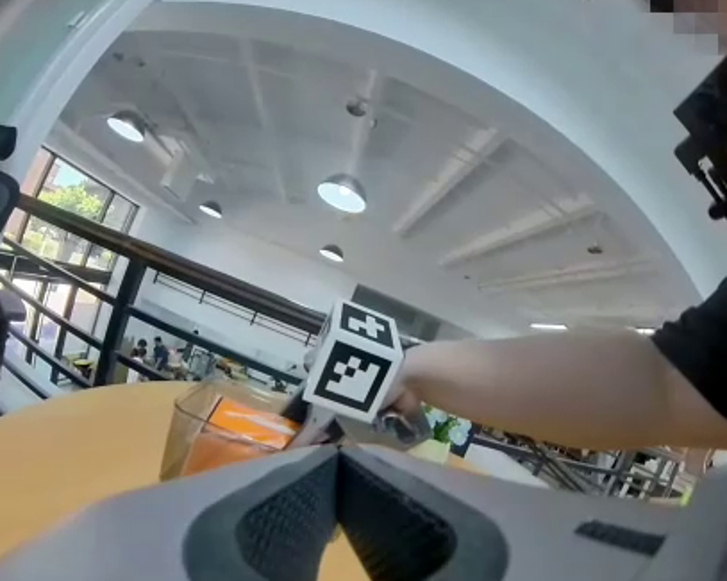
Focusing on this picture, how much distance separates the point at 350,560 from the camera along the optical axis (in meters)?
0.167

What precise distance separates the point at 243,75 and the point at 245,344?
182.46 inches

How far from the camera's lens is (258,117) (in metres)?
2.874

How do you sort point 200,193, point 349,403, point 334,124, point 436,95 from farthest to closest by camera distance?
point 200,193
point 334,124
point 436,95
point 349,403

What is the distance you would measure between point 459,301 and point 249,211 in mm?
4762

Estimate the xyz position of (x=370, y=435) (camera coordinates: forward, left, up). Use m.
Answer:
(0.235, -0.009, -0.137)

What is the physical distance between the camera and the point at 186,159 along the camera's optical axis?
275.5 centimetres

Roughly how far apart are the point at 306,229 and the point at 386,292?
2059 mm

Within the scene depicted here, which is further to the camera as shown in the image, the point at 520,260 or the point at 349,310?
the point at 520,260

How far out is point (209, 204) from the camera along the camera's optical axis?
411.6 centimetres

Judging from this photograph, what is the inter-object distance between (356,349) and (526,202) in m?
3.494

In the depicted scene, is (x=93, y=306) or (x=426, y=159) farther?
(x=93, y=306)

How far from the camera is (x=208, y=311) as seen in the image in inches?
196.88

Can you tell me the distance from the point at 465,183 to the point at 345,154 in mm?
1498

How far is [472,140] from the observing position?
92.90 inches

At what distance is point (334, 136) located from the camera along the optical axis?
2.966m

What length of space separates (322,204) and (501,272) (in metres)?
3.420

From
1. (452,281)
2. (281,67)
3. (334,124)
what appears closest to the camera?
(281,67)

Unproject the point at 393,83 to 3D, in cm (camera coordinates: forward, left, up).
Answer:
(203.4, -29.0, 176.8)

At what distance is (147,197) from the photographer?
365.5 cm

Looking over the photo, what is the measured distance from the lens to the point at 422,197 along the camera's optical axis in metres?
3.670

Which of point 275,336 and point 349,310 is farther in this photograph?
point 275,336

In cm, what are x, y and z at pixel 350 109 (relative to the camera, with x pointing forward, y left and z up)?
(188.9, 7.0, 138.7)
